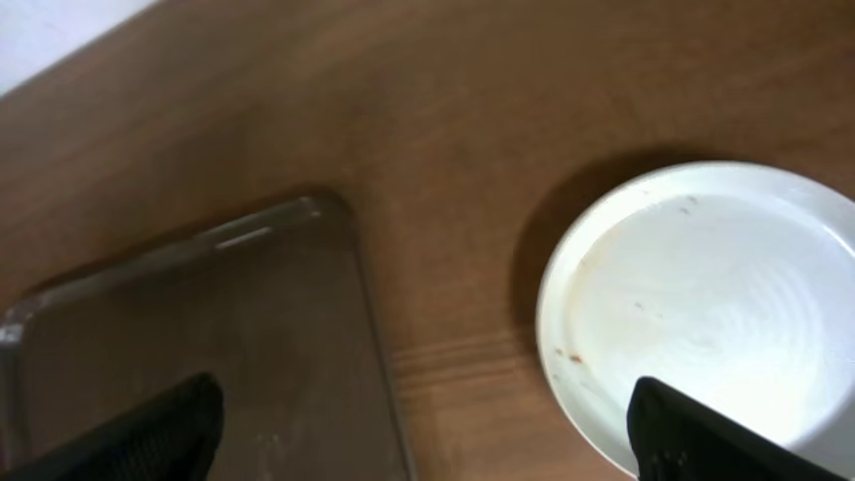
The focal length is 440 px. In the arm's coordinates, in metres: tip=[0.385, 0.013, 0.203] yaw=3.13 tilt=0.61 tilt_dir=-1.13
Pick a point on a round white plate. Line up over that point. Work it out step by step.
Round white plate: pixel (708, 321)
Spot straight below the gripper: (515, 323)
Offset right in the image ~ 0.114 m
Offset up in the image ~ 0.004 m
Image right, in the arm's axes = (cos(yaw), sin(yaw)) = (cos(3.13), sin(3.13)) = (-1.000, 0.012)
Image up, in the arm's axes = (-sin(yaw), cos(yaw)) = (-0.012, -1.000)
Move = offset right * image right + offset up * image up = 0.114 * (-1.000, 0.012) + 0.004 * (-0.012, -1.000) = (-0.114, -0.003) m
Target = tip + move = (0.385, 0.013) + (-0.114, -0.003) = (0.271, 0.010) m
Distance to move = sqrt((-0.114)**2 + (-0.003)**2) = 0.114 m
Lined up before moving (within 0.02 m)? 0.114 >= 0.02, so no
